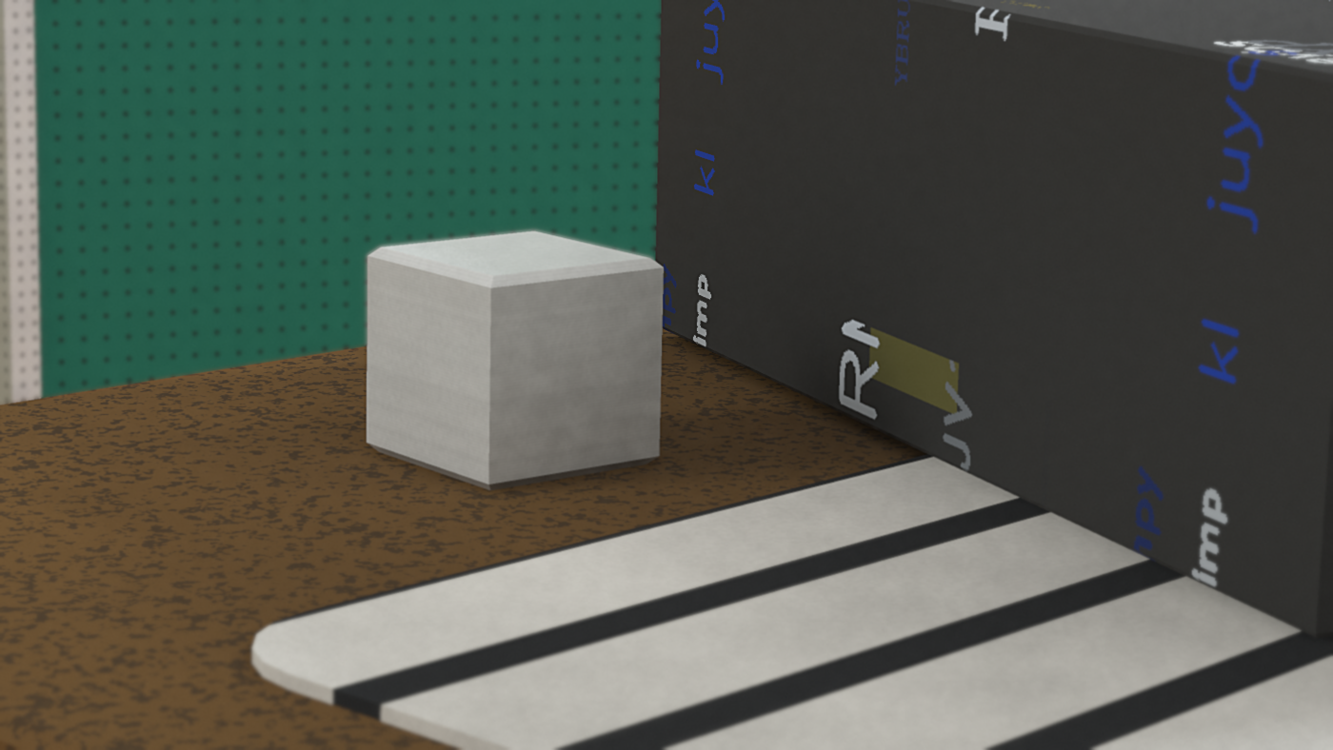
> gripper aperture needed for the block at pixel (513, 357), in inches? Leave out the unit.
1.6
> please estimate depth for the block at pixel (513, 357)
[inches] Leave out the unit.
15.7
